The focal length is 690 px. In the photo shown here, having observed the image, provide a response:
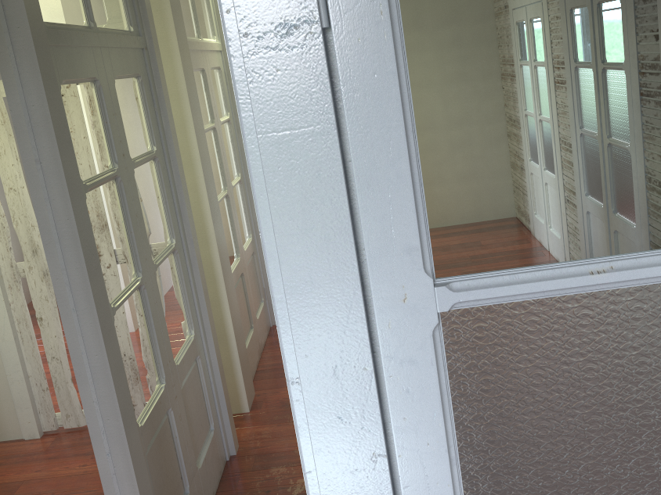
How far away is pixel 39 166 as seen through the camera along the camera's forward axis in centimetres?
205

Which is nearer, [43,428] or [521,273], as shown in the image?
[521,273]

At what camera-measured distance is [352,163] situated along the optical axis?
82cm

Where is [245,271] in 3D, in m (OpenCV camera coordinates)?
(-0.57, 0.16, 4.67)

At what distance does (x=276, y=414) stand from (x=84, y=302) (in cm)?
205

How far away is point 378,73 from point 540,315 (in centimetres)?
36

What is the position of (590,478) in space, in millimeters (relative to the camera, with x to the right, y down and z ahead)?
(339, 301, 933)

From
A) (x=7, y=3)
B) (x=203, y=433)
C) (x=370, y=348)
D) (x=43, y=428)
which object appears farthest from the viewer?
(x=43, y=428)

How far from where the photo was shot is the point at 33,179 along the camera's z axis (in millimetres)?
2064

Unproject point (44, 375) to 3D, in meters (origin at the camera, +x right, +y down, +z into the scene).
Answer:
(-1.69, 0.75, 4.12)

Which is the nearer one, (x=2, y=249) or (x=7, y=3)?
(x=7, y=3)

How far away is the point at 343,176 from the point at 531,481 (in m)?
0.48

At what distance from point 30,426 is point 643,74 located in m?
4.16

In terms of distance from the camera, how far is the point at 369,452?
2.97 feet

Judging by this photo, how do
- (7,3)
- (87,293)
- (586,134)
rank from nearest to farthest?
(586,134) → (7,3) → (87,293)

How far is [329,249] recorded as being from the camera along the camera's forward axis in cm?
83

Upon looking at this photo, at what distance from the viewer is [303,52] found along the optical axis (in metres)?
0.77

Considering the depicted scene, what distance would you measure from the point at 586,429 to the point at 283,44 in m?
0.62

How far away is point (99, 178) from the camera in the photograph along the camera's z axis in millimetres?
2429

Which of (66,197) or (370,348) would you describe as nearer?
(370,348)

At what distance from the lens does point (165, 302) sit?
6.33 meters

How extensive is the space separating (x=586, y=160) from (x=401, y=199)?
223 mm

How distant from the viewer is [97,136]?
3706mm
